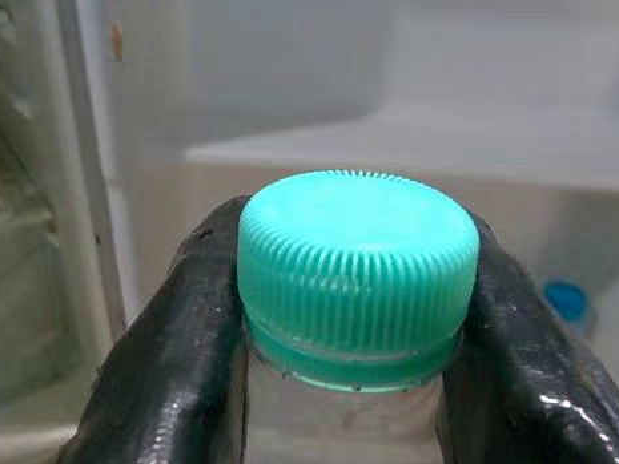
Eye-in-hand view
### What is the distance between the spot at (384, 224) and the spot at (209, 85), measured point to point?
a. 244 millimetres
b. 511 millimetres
a. 244 millimetres

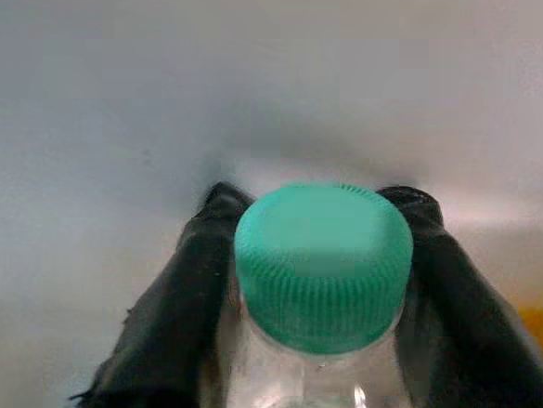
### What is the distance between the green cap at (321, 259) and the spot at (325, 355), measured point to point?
19 millimetres.

